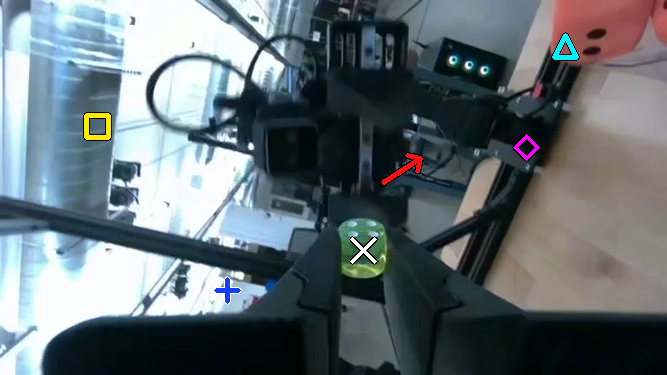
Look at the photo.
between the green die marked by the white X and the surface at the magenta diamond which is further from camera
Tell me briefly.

That would be the surface at the magenta diamond.

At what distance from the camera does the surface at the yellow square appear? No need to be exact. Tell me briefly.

Its depth is about 2.5 m.

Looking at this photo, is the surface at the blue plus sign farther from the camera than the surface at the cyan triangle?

yes

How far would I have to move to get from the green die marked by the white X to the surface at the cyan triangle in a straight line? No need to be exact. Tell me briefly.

0.4 m or so.

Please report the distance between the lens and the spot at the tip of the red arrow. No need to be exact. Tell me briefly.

3.1 m, roughly.

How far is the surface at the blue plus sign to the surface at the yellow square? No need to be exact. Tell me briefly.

Approximately 3.3 m.

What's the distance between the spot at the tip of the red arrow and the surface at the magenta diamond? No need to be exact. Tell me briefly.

Roughly 2.5 m in a straight line.

